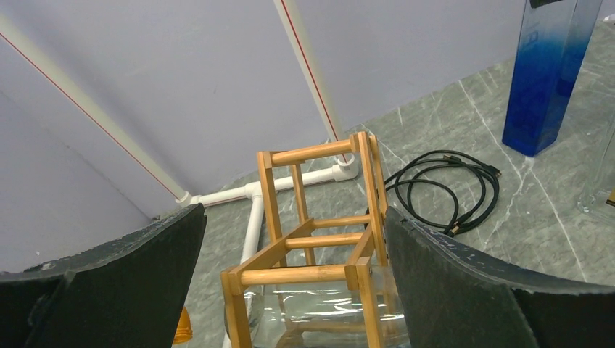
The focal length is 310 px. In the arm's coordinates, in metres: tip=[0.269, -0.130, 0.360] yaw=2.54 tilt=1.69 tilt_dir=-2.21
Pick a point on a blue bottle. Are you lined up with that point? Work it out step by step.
Blue bottle: at (558, 25)
Spot straight below the gripper: below the image
Offset right in the image ≈ 0.290 m
Offset up in the image ≈ 0.304 m
Image right, in the arm's axes = (cos(yaw), sin(yaw)) = (cos(2.54), sin(2.54)) = (-0.824, 0.566)
Image up, in the arm's axes = (-sin(yaw), cos(yaw)) = (-0.566, -0.824)
Move = offset right × image right + offset up × image up = 0.290 × (-0.824, 0.566) + 0.304 × (-0.566, -0.824) = (-0.411, -0.086) m
Target = tip + move = (0.269, -0.130) + (-0.411, -0.086) = (-0.142, -0.216) m
Length of the move = √((-0.411)² + (-0.086)²) = 0.420 m
Lined up (within 0.02 m)? 0.420 ≥ 0.02, so no
